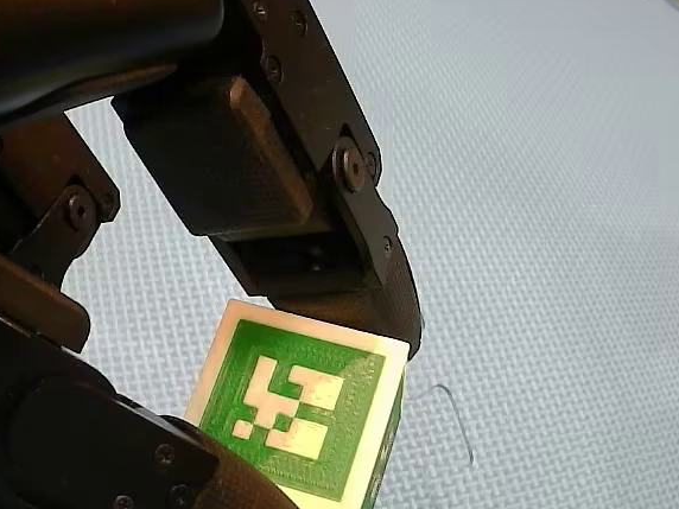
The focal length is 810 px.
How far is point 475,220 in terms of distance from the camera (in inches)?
14.10

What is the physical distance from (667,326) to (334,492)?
0.887 ft

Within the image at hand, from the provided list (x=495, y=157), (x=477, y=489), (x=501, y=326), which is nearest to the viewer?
(x=477, y=489)

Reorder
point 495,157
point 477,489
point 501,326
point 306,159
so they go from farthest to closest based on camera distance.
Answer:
point 495,157, point 501,326, point 477,489, point 306,159

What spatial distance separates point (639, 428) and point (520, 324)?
69mm

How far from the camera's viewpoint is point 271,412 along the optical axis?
135 millimetres

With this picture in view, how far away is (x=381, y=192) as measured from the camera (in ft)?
1.16

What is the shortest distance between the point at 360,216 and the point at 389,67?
0.31 meters

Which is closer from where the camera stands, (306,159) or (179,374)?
(306,159)

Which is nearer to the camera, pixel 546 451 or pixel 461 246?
pixel 546 451

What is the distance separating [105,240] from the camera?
29.9 cm

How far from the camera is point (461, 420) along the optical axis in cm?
28.6

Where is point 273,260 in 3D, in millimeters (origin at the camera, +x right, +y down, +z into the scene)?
(-12, 1, 143)

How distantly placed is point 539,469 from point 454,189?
0.14 metres

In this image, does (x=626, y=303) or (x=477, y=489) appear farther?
(x=626, y=303)

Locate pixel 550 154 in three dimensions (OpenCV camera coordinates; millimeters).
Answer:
(111, -54, 408)

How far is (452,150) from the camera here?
1.270 feet

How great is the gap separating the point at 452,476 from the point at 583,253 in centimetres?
14.4

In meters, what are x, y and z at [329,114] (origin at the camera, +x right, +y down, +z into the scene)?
(-0.001, -0.022, 0.125)

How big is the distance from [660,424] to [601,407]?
3.2 centimetres

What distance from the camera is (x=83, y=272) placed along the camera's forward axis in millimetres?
287

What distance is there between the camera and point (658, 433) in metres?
0.31

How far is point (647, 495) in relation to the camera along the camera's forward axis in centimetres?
28.4
